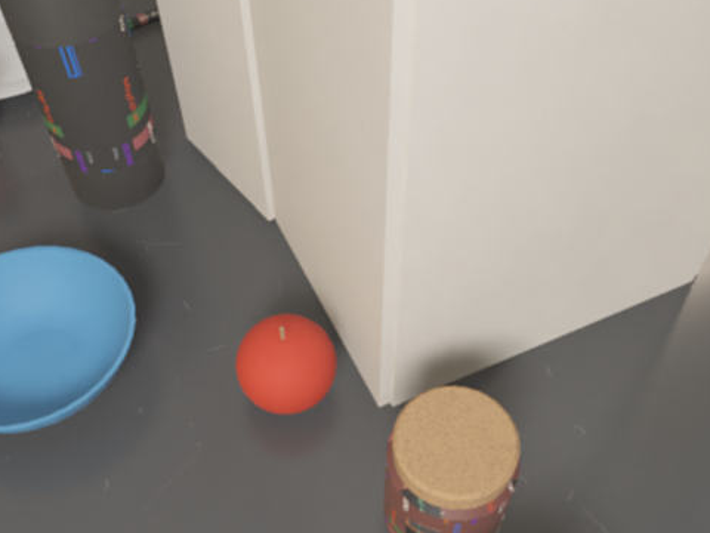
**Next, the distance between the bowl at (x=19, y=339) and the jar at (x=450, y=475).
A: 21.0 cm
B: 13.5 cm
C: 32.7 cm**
C

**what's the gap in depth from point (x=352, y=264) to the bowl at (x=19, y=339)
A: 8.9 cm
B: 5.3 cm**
A

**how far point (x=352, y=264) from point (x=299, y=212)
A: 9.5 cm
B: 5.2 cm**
A

